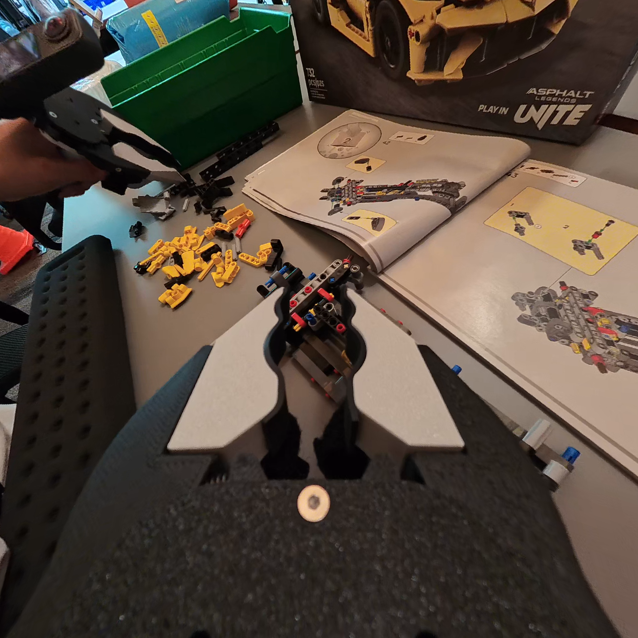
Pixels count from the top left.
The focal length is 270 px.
Need depth of the point at (x=61, y=172) from the camera. Answer in inches. Answer in a sentence. -> I'd estimate 11.6 inches.
is the point at (x=208, y=115) behind the point at (x=91, y=67) depth-wise -> yep
please estimate depth for the point at (x=179, y=154)
Answer in inches. Answer in a sentence. -> I'd say 16.2 inches.
nearer the camera? the point at (x=618, y=214) or the point at (x=417, y=410)
Answer in a sentence. -> The point at (x=417, y=410) is closer to the camera.
Guess how far the point at (x=239, y=384) is from the lens. Answer in inches. Tell me briefly. -> Estimated at 3.1 inches.
If I drew a straight line from the point at (x=179, y=154) to the point at (x=618, y=214), how long would it be in inches? Tell me briefly. -> Roughly 20.4 inches in a straight line.
